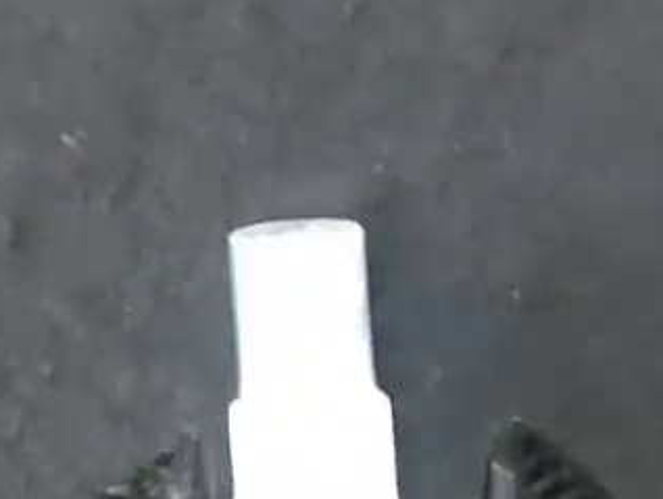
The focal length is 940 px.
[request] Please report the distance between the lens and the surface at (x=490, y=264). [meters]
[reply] 0.137m
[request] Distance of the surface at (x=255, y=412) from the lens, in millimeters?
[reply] 118mm
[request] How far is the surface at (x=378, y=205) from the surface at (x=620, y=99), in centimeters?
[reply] 3.6cm
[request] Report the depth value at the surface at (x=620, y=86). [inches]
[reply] 5.2in
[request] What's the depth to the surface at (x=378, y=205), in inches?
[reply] 5.3in
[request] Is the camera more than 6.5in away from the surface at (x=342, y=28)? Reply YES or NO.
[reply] NO
